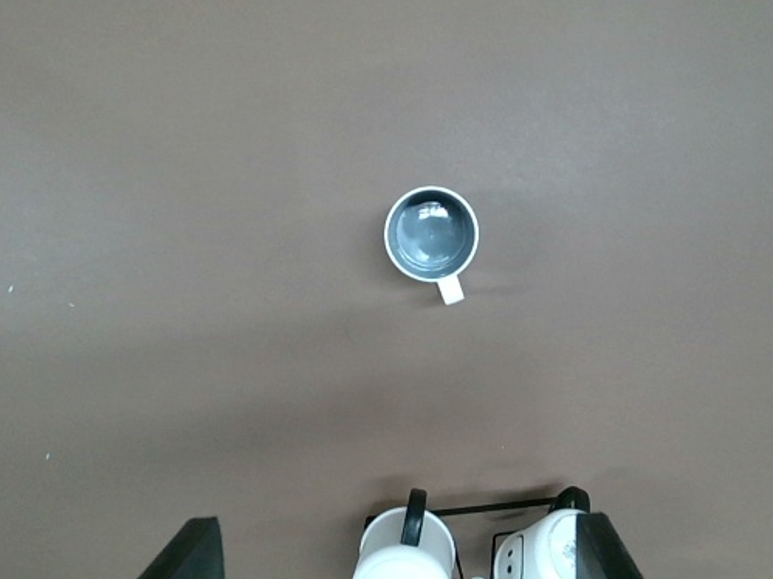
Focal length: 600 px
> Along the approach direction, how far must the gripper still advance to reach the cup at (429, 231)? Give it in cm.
Something like 42.7 cm.
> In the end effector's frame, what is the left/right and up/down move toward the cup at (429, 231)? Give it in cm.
Go 0.6 cm to the right and 8.4 cm up.
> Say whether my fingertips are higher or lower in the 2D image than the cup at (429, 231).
The fingertips are lower in the 2D image.
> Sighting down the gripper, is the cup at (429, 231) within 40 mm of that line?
No.
